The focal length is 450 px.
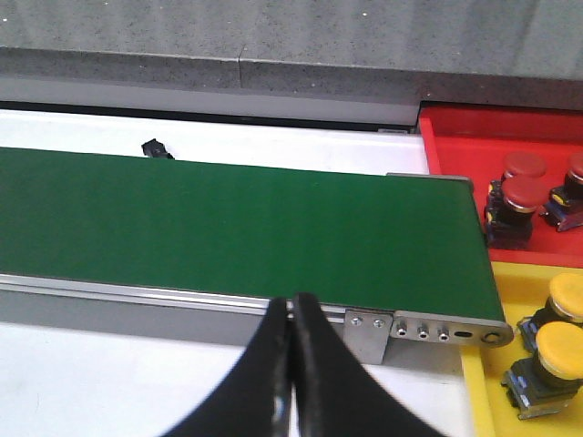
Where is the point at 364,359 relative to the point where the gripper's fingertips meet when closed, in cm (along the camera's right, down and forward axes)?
(5.7, 8.6, 23.6)

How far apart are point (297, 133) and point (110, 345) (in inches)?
13.52

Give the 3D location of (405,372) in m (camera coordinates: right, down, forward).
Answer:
(0.092, 0.129, 0.354)

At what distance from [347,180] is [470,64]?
240 millimetres

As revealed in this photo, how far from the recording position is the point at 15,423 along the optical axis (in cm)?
32.7

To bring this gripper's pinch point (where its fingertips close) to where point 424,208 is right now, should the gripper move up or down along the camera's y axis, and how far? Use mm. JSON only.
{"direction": "up", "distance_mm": 31}

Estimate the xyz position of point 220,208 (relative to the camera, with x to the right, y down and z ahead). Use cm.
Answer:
(-5.9, 0.1, 38.7)

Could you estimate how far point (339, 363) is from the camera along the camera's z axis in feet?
0.261

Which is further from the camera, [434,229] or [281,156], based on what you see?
[281,156]

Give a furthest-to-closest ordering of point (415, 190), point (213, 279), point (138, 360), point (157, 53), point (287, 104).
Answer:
point (287, 104) → point (157, 53) → point (415, 190) → point (138, 360) → point (213, 279)

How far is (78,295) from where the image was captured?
13.32 inches

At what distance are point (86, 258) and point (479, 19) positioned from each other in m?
0.581

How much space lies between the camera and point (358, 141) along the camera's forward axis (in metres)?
0.578

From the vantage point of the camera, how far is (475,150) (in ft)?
1.831

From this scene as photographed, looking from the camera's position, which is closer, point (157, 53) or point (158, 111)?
point (157, 53)

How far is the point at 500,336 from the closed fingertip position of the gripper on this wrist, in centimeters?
24.5

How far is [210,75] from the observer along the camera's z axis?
0.550 metres

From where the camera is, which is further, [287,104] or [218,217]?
[287,104]

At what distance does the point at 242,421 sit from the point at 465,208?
0.363 meters

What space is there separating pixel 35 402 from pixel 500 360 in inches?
14.07

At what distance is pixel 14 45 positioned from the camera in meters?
0.558

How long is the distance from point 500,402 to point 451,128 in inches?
13.53

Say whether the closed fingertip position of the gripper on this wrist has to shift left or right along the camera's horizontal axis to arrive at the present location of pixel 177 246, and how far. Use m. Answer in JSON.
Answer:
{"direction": "left", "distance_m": 0.091}

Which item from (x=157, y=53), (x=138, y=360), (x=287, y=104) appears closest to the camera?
(x=138, y=360)

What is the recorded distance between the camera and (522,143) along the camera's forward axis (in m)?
0.566

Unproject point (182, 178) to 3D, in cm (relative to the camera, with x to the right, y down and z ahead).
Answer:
(-9.8, -2.7, 41.4)

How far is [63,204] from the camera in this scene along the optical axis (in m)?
0.390
